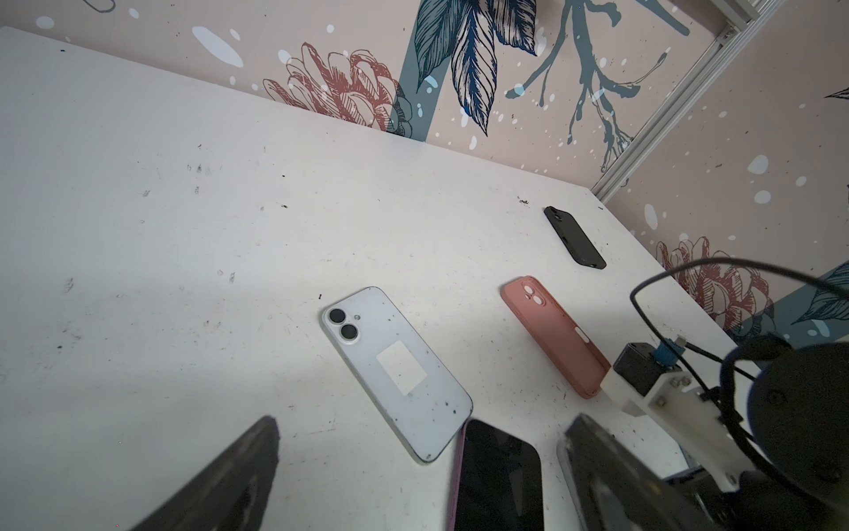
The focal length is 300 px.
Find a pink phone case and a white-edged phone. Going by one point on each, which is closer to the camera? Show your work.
Pink phone case: at (561, 338), depth: about 37.6 cm
White-edged phone: at (414, 390), depth: about 25.1 cm
Depths: 25.1 < 37.6
Answer: white-edged phone
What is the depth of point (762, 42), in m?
0.59
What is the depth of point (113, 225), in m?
0.25
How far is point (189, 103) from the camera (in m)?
0.40
